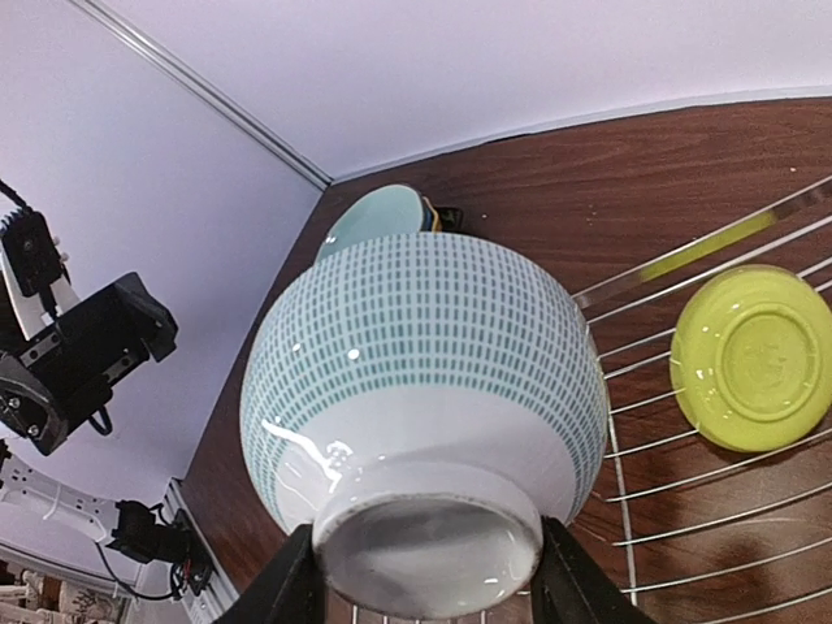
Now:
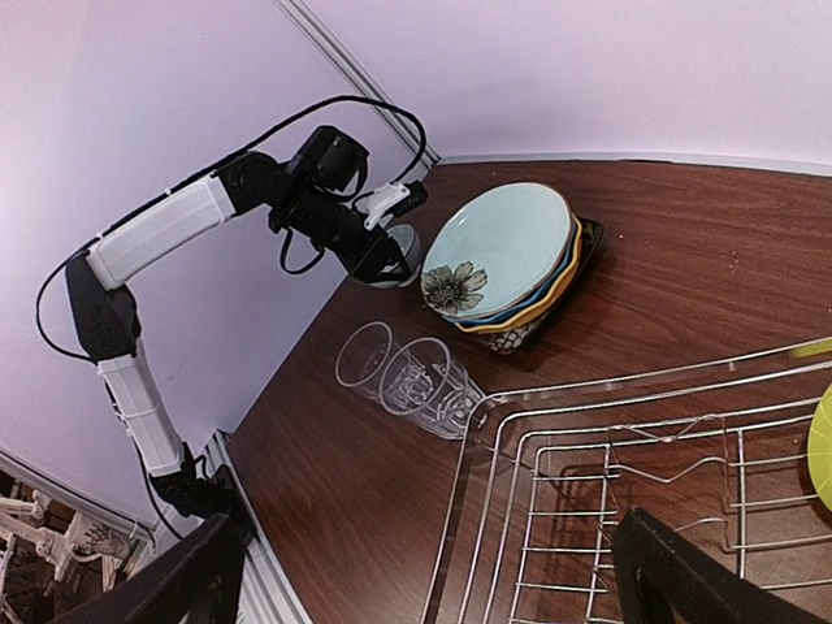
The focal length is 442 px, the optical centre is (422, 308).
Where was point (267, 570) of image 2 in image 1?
[227, 598]
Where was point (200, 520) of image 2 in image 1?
[170, 566]
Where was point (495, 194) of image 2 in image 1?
[361, 204]
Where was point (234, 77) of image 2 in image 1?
[124, 142]
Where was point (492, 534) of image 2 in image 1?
hidden
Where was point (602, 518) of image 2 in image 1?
hidden
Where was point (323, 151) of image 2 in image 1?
moved
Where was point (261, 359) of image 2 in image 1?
[198, 404]
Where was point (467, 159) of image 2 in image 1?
[353, 175]
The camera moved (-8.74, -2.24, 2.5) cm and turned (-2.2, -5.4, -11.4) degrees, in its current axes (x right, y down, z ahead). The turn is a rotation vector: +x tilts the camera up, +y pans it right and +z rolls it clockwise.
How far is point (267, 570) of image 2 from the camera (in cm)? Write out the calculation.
In image 1: (227, 598)
Lens distortion: too large to triangulate
Depth by eye ≈ 49.1 cm
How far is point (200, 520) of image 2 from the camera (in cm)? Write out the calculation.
In image 1: (170, 566)
Lens distortion: too large to triangulate
Depth by eye ≈ 64.0 cm
